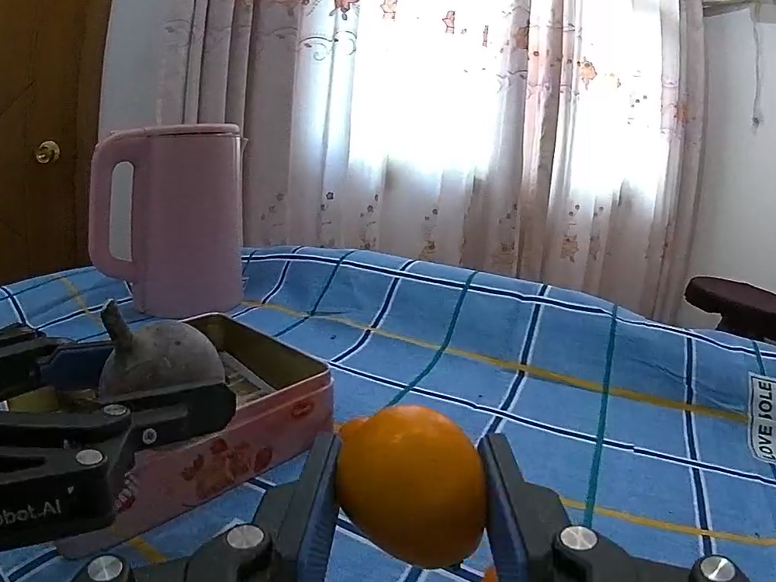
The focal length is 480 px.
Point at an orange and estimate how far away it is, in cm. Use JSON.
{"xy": [411, 484], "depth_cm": 9.7}
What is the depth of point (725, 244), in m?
2.06
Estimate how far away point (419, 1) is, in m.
1.13
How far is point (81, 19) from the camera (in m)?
0.78
